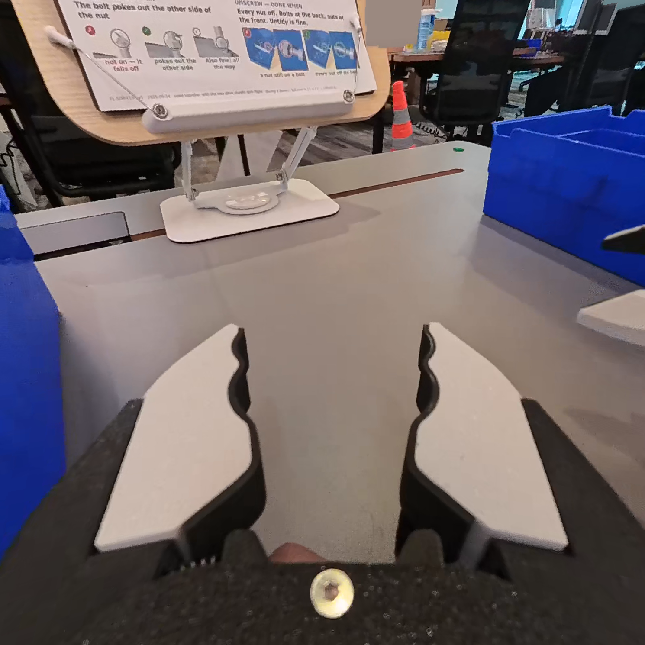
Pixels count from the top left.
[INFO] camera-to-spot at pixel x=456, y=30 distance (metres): 2.280
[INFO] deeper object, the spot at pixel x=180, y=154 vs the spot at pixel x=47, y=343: spot at pixel x=180, y=154
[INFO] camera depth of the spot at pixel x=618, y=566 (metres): 0.051
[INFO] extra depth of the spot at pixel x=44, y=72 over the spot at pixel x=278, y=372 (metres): 0.057
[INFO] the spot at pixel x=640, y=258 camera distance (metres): 0.313
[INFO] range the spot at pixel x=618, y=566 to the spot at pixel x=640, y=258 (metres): 0.371
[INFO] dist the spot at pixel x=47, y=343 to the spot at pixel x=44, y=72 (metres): 0.227
